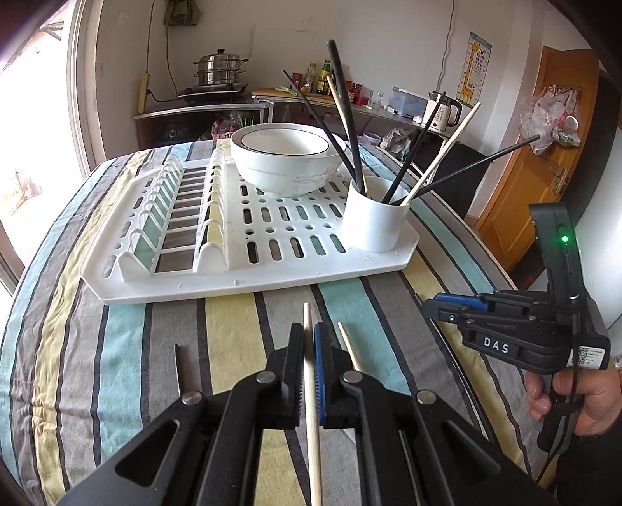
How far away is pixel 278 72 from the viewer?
1116mm

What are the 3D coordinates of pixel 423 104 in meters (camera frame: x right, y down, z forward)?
(0.719, -1.007, 1.090)

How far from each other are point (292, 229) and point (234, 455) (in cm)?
24.4

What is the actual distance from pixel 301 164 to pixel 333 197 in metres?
0.095

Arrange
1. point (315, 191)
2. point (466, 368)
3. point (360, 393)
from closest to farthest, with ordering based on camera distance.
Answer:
point (360, 393), point (466, 368), point (315, 191)

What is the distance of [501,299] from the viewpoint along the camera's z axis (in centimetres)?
16.0

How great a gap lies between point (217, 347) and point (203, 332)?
0.060 ft

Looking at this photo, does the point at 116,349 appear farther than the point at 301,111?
No

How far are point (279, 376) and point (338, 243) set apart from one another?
0.636ft

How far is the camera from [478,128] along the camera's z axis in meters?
1.348

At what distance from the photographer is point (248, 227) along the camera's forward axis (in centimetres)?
25.8

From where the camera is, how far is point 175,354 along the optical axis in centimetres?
15.3

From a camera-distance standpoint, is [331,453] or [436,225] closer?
[331,453]

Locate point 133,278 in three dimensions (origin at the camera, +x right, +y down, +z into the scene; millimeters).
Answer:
(-159, 10, 177)

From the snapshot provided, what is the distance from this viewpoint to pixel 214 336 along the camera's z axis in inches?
6.80

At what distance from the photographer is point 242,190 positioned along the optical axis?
1.047 feet

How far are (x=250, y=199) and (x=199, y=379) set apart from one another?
22.8cm

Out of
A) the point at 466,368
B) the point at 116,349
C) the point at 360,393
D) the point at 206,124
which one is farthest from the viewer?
the point at 206,124

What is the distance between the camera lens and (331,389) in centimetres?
7.4

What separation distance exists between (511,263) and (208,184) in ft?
5.590

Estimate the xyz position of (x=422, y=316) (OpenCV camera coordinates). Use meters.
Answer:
(0.115, 0.048, 0.215)

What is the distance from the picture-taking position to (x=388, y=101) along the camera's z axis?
4.128 feet

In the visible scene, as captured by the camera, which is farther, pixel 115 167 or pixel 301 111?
pixel 301 111
